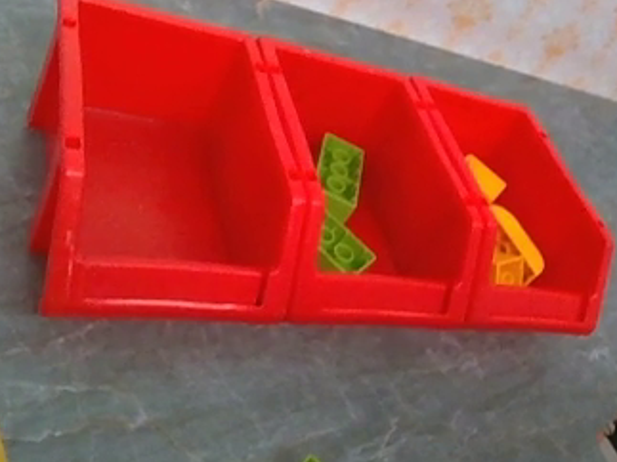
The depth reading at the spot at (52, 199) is 35 centimetres.
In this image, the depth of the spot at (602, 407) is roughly 51 centimetres.
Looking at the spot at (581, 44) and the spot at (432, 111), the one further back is the spot at (581, 44).
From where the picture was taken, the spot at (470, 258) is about 45 centimetres away.
